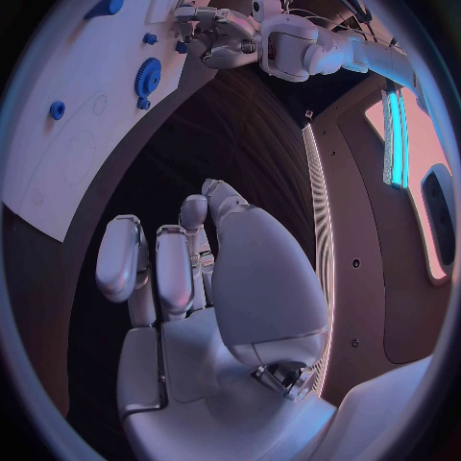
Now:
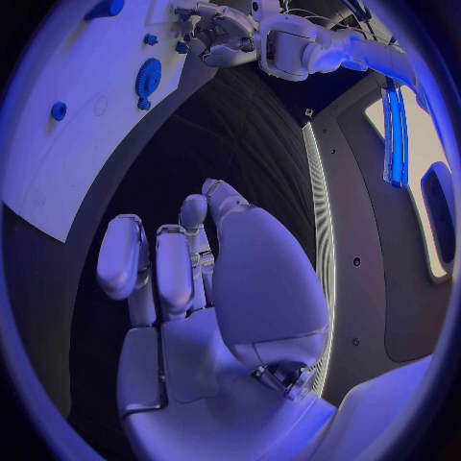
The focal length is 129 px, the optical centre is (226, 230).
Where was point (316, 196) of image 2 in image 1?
[315, 198]
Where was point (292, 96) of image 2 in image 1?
[292, 97]
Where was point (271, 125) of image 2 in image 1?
[271, 126]
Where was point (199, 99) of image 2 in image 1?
[199, 99]
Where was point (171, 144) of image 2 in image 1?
[171, 144]
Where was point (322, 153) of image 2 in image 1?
[322, 155]
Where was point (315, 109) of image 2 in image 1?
[315, 110]
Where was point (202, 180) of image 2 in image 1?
[201, 180]
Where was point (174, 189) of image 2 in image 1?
[173, 189]
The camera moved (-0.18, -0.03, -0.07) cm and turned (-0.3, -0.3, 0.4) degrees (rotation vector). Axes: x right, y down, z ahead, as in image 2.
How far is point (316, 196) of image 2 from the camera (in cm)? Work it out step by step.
Match in image 1: (315, 198)
Lens distortion: too large to triangulate
Depth by eye ≈ 161.1 cm
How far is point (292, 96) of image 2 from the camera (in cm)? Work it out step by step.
Match in image 1: (292, 97)
Lens distortion: too large to triangulate
Depth by eye ≈ 200.8 cm
